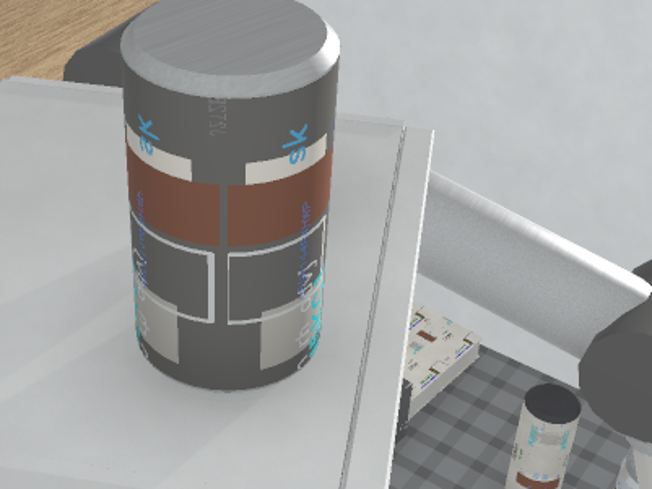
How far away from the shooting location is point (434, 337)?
1.327m

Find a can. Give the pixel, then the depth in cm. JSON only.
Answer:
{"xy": [542, 447], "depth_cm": 110.5}

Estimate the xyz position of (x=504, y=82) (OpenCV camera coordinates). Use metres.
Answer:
(0.222, -0.202, 1.456)

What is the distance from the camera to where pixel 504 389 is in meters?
1.307

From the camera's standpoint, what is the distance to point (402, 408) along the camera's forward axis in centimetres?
120.0

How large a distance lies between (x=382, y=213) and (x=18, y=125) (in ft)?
0.574

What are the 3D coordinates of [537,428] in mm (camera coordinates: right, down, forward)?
(197, 172, 1095)

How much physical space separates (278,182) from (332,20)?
1.249 metres

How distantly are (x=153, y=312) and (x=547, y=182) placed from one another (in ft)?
3.825

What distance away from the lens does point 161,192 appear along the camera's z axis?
34.8cm

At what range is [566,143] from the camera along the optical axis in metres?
1.449

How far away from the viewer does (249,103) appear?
324 mm

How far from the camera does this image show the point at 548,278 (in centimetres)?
81.9

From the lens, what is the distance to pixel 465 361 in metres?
1.326
